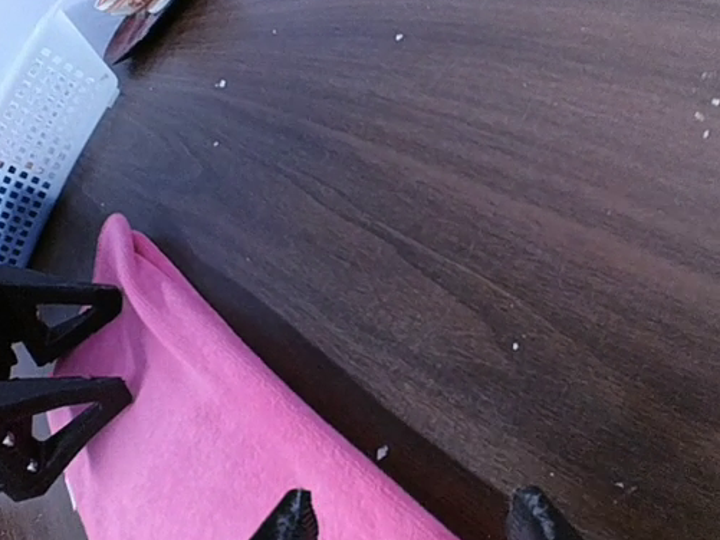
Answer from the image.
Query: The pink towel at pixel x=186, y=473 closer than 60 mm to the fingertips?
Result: no
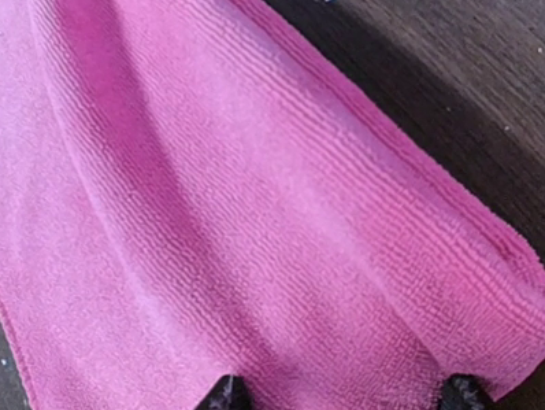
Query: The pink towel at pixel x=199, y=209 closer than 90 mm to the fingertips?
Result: yes
